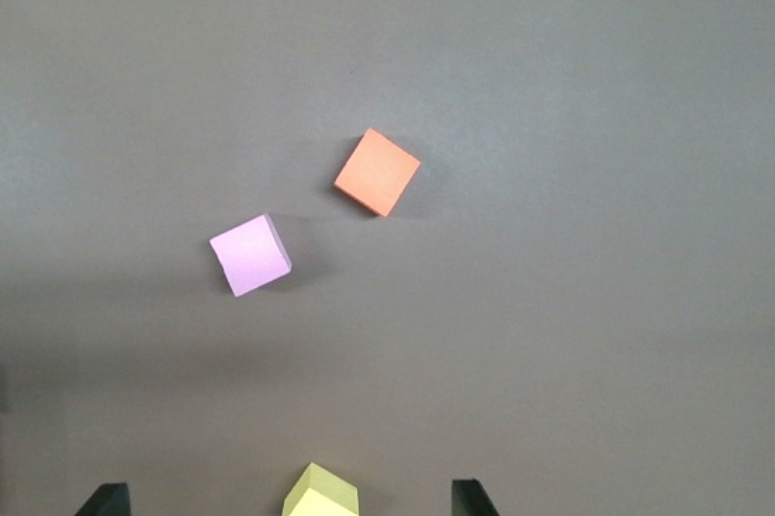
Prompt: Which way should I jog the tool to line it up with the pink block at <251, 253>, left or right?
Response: Left

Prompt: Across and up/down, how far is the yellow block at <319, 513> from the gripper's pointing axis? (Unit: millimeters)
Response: Right 6 mm, then down 222 mm

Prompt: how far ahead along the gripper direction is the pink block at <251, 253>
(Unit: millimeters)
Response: 369 mm

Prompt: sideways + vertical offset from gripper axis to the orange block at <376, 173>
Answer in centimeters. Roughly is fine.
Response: Right 6 cm, then up 13 cm

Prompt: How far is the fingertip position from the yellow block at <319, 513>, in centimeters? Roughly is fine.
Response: 45 cm

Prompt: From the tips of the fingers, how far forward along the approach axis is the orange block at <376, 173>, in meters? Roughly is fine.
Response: 0.37 m

